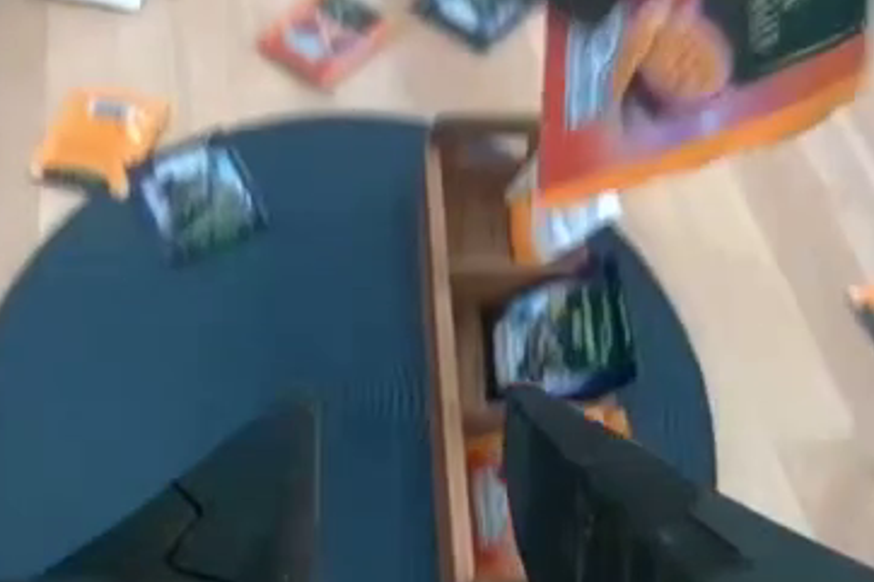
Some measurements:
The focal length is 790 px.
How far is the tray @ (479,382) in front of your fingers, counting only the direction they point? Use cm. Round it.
27 cm

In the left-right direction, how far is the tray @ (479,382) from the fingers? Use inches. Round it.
2 in to the right

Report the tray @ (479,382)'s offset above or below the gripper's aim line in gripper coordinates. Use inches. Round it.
5 in down

